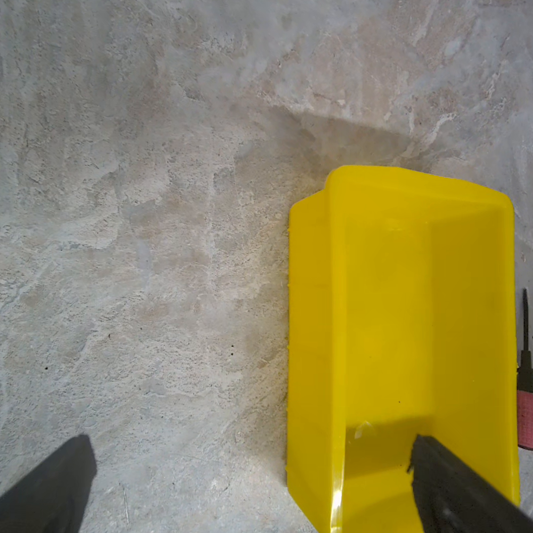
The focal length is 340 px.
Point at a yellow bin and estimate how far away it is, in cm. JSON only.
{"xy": [401, 241], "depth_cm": 32.8}
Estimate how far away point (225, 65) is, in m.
0.28
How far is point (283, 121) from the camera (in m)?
0.29
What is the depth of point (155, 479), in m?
0.24
